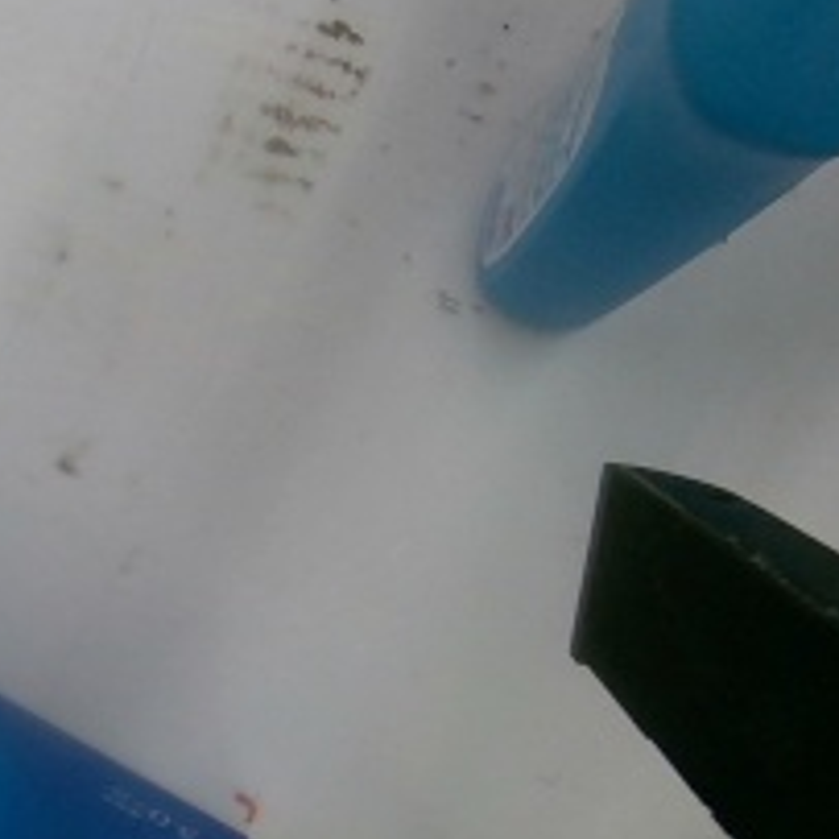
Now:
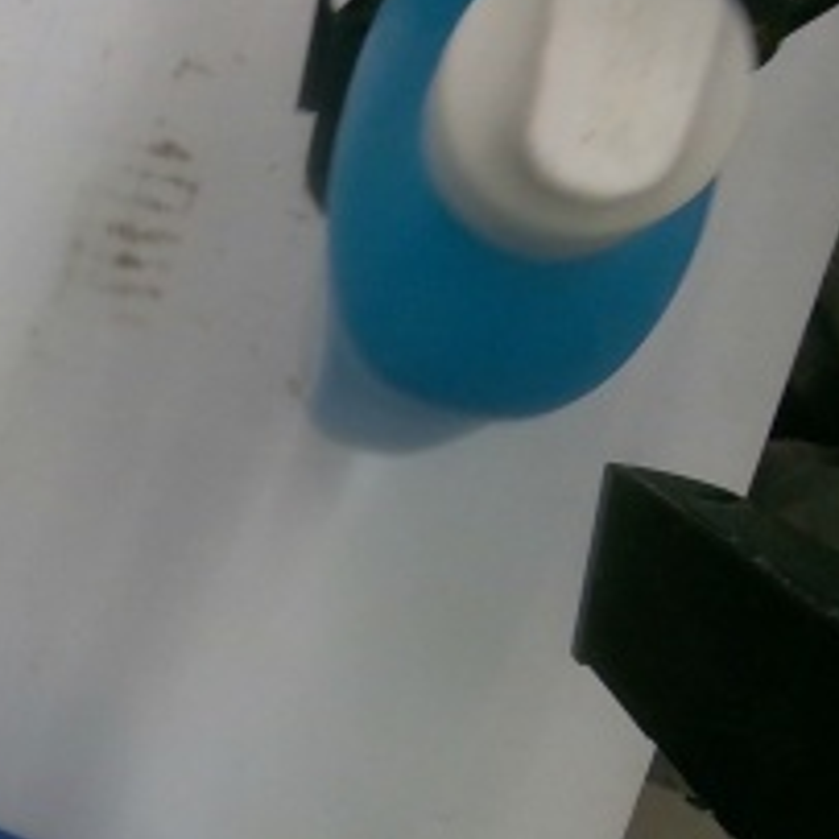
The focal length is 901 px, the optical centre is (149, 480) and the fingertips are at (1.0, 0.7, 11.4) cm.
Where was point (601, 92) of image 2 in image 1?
out of view
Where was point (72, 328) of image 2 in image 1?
[211, 212]
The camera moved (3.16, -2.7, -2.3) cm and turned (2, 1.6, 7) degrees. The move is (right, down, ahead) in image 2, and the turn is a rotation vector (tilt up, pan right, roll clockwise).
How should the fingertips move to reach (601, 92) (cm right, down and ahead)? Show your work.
In image 1: out of view, so can't triangulate
Depth ≈ 10.0 cm
Right of the camera = (x − centre x) × depth / focal length = (601 − 149) × 10.0 / 901 = 5.0 cm
Down from the camera = (y − centre y) × depth / focal length = (92 − 480) × 10.0 / 901 = -4.3 cm
Offset = (right, down, depth) − fingertips = (5.0, -4.3, 10.0) − (1.0, 0.7, 11.4) = (4.0, -5.0, -1.4) cm
Between the fingers? no
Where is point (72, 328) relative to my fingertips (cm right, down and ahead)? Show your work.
In image 1: (211, 212)
Lens distortion: small
Without the rotation = (211, 212) rotated by (-2, -1.6, -7) degrees = (155, 242)
Shift in y = 242 − 328 = -86 px
Pixels from centre = 242 − 480 = -238 px
Depth = (focal length × move down − pixels from centre × move ahead) / shift = (901 × (-2.7) − (-238) × (-2.3)) / (-86) = (-2432.7 − 547.4) / (-86) = -2980.1 / (-86) = 34.7 cm
Right of the camera = (x − centre x) × depth / focal length = (72 − 149) × 34.7 / 901 = -3.0 cm
Down from the camera = (y − centre y) × depth / focal length = (328 − 480) × 34.7 / 901 = -5.9 cm
Offset = (right, down, depth) − fingertips = (-3.0, -5.9, 34.7) − (1.0, 0.7, 11.4) = (-4.0, -6.6, 23.3) cm
Between the fingers? no
